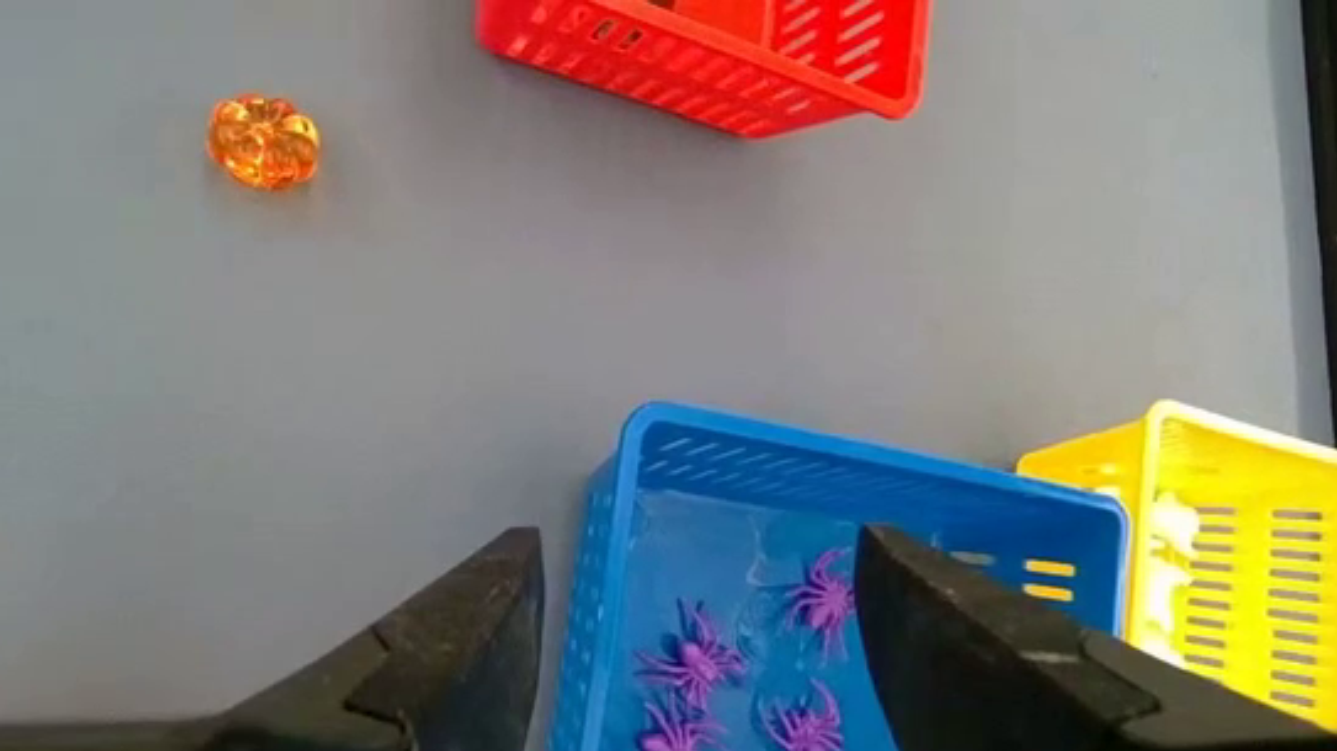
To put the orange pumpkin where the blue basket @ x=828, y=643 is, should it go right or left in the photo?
right
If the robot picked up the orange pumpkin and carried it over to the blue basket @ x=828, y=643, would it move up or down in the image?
down
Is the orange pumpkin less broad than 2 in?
yes
